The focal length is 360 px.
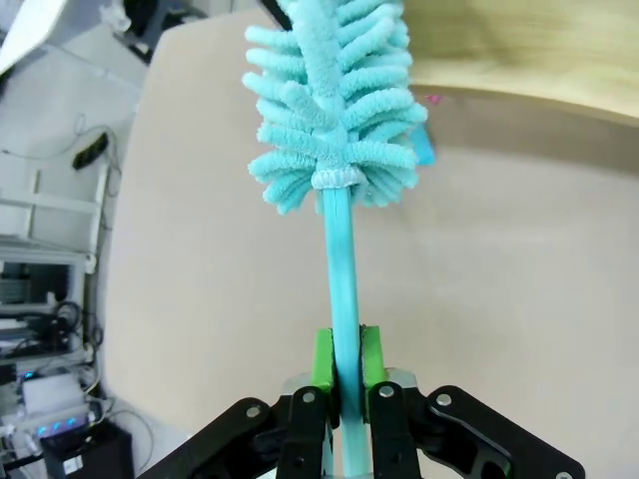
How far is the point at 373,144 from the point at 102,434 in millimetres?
2019

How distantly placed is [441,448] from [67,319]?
1967mm

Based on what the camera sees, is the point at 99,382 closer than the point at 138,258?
No

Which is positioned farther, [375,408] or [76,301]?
[76,301]

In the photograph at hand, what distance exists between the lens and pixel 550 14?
0.17m

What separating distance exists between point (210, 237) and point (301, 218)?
0.12 meters

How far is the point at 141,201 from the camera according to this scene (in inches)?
18.66

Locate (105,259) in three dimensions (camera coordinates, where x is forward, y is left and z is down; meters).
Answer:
(1.671, 1.150, 0.073)

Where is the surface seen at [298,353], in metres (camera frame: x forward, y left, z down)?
(0.386, 0.028, 0.118)

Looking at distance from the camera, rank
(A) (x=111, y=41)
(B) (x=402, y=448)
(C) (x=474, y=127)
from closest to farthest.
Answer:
(B) (x=402, y=448) < (C) (x=474, y=127) < (A) (x=111, y=41)

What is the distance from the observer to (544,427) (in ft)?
0.97

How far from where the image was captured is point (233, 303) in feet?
1.36

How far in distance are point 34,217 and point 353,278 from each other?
279.3 centimetres

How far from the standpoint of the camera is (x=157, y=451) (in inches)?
58.20

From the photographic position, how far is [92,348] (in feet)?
5.35

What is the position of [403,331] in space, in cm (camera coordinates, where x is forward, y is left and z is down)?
(35.1, -8.0, 8.6)

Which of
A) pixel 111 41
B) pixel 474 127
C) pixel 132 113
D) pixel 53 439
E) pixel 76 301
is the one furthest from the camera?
pixel 111 41

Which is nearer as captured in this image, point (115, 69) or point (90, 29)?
point (115, 69)

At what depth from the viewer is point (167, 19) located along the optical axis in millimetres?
1451

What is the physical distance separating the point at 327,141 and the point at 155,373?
1.518 feet

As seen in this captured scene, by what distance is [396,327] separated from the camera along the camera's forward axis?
0.35 meters

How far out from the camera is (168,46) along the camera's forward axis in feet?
1.58

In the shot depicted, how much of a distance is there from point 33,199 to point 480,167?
5.976ft
